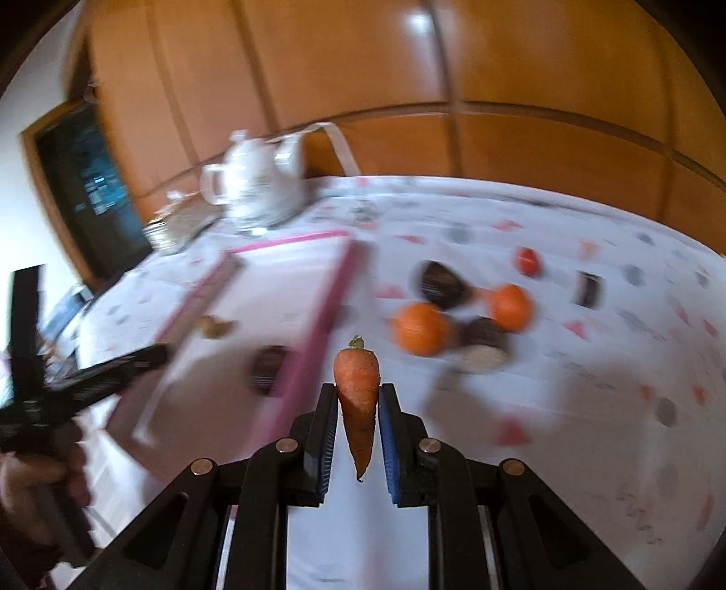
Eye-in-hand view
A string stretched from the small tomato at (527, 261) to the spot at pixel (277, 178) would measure 0.404 metres.
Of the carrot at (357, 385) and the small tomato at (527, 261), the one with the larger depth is the small tomato.
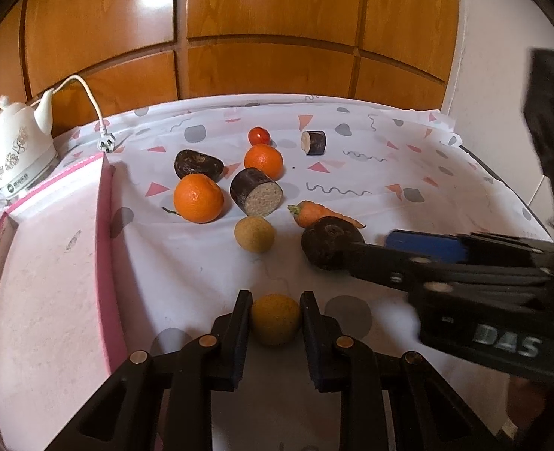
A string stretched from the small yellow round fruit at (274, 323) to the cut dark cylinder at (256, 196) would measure 0.102 metres.
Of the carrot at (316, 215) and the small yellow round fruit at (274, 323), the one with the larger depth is the carrot.
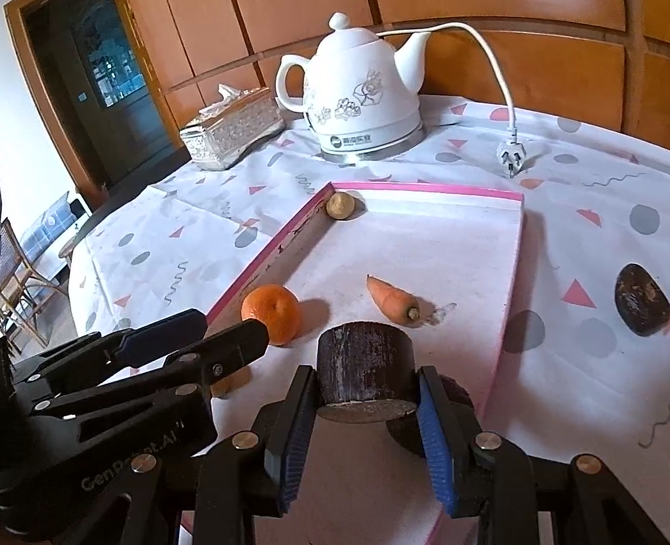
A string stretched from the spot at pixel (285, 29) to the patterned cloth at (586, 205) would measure 0.645 metres.
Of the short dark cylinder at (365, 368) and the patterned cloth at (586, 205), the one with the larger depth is the patterned cloth.
